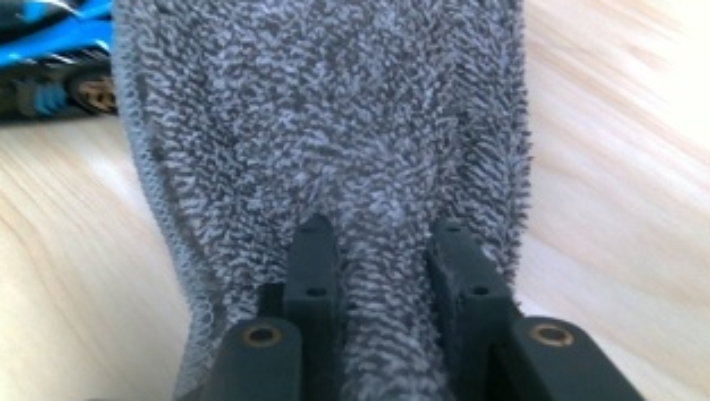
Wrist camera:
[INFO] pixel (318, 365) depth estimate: 7.0 centimeters
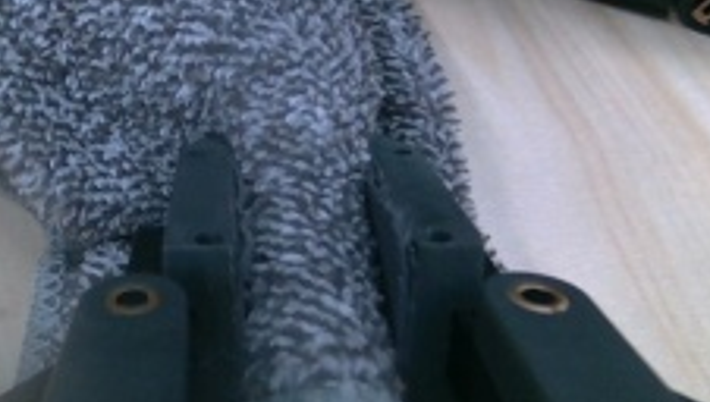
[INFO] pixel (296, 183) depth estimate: 8.4 centimeters
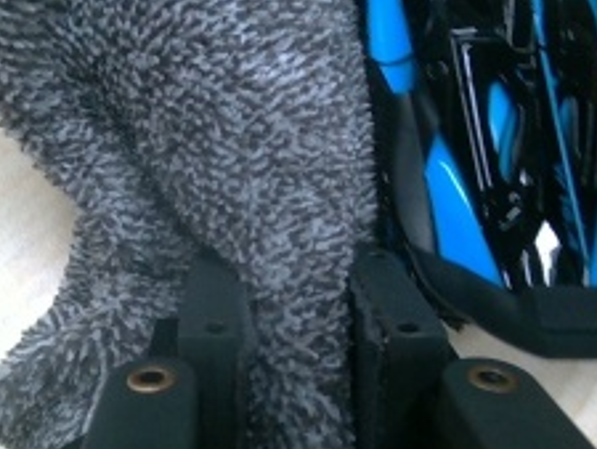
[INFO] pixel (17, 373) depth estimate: 8.5 centimeters
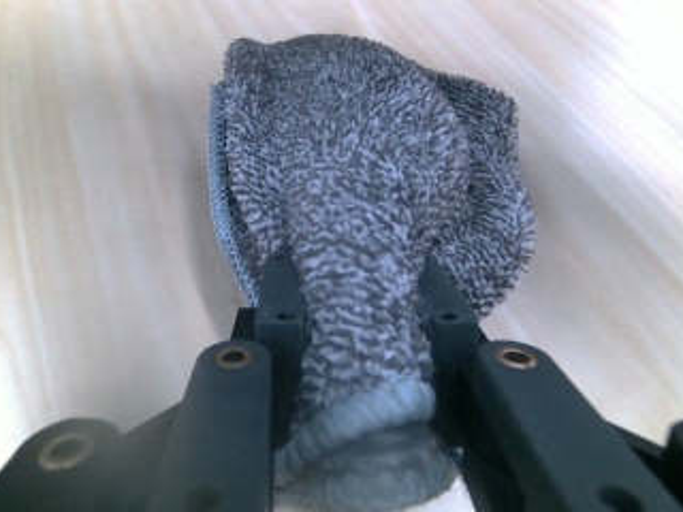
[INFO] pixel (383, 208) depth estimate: 9.2 centimeters
